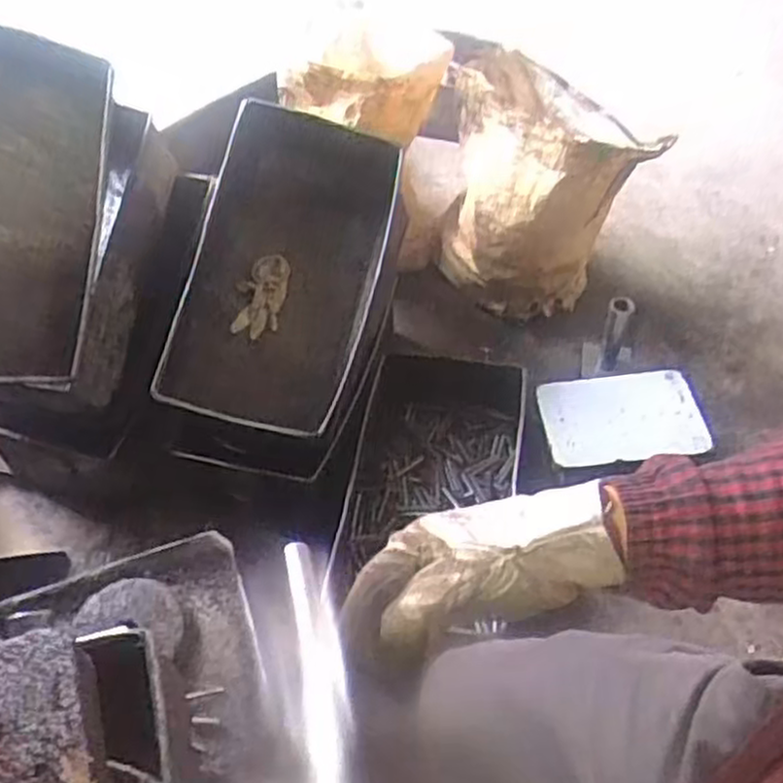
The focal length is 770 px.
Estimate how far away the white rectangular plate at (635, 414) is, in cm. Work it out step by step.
Opposite edges: (544, 431), (702, 415)
True size ≈ 31.2 cm
Size in pixels = sqrt((702 - 544)^2 + (431 - 415)^2) = 159 px
Distance from the camera = focal length * true size / size in pixels = 770 * 31.2 / 159 = 151.1 cm
